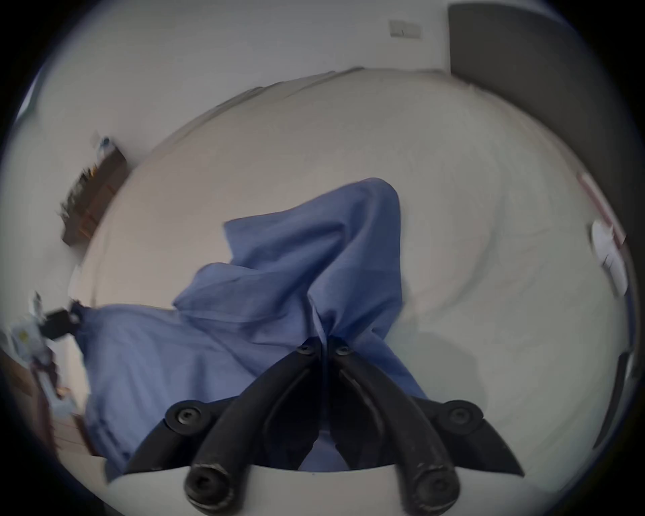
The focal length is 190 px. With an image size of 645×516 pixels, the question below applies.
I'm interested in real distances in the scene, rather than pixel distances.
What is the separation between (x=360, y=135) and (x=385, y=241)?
19.2 cm

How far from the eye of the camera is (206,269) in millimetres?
171

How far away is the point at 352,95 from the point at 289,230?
44.3cm

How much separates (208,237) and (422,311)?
0.746ft

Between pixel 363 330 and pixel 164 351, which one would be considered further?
pixel 164 351

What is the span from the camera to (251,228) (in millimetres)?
179

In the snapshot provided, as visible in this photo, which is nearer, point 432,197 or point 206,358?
point 206,358

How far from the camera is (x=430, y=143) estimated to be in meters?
0.204

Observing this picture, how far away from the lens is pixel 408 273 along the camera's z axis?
0.432ft

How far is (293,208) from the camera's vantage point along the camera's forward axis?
184 millimetres

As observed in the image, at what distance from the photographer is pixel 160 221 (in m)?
0.256

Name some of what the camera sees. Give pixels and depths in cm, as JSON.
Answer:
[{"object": "shirt", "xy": [278, 279], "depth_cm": 14.3}]

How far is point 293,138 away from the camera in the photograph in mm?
268

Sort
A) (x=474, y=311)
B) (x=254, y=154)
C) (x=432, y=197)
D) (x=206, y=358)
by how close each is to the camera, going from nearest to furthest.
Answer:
(x=474, y=311)
(x=206, y=358)
(x=432, y=197)
(x=254, y=154)

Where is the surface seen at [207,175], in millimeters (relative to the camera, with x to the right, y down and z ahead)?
(-204, -146, 279)

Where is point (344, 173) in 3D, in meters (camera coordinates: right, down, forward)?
(0.024, -0.094, 0.198)

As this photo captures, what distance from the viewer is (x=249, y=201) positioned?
20.9 centimetres

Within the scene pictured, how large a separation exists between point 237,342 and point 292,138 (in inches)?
11.61
